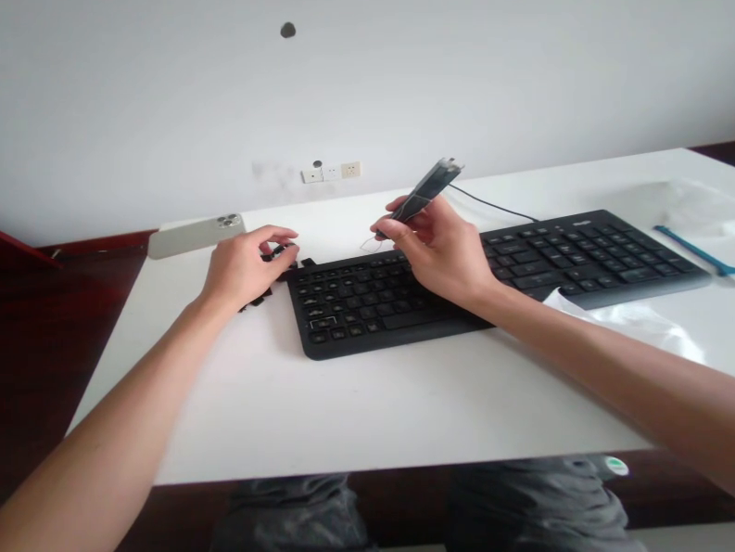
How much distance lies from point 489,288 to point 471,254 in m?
0.041

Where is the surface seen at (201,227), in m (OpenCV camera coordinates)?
(-0.274, -0.105, 0.425)

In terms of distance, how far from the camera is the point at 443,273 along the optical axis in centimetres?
27.1

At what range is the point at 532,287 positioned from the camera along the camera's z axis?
1.156ft

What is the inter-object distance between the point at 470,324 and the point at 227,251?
0.902 ft

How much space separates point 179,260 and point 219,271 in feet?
0.597

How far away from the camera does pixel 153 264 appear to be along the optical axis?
392mm

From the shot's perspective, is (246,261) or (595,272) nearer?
(246,261)

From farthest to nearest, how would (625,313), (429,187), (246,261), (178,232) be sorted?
(178,232) > (625,313) > (246,261) > (429,187)

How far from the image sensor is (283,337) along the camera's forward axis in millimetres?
316

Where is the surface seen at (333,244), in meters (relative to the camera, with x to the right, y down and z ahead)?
(-0.051, -0.062, 0.412)

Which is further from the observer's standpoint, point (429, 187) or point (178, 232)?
point (178, 232)

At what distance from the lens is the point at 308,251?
0.403 m

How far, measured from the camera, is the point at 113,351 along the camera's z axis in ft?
0.996

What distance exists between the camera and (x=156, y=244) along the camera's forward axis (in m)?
0.404

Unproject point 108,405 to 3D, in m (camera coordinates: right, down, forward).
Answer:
(-0.215, 0.143, 0.214)

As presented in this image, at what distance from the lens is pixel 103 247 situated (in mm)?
1406

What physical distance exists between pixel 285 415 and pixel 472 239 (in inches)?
10.48

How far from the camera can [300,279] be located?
357mm

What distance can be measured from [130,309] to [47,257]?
1848 millimetres

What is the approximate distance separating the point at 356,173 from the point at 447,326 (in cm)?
114.8

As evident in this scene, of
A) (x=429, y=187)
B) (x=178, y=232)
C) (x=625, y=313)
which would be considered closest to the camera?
(x=429, y=187)

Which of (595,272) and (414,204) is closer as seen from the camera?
(414,204)
